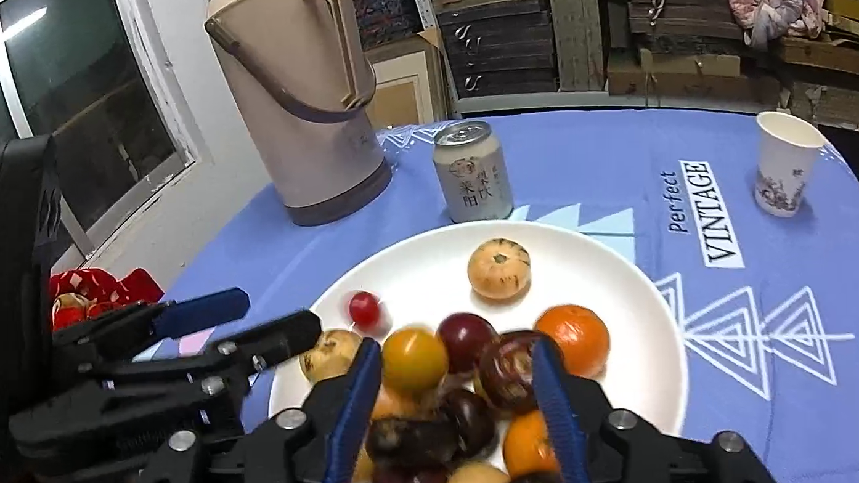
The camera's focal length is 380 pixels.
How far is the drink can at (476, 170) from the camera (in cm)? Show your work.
Actual span ~ 6.0 cm
Edge pixels: (439, 179), (504, 164)
Span in pixels = sqrt((504 - 439)**2 + (179 - 164)**2) = 67 px
Depth = focal length * actual span / span in pixels = 380 * 6.0 / 67 = 34.0 cm
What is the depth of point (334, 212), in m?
0.45
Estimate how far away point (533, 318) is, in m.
0.26
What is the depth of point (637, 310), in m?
0.22
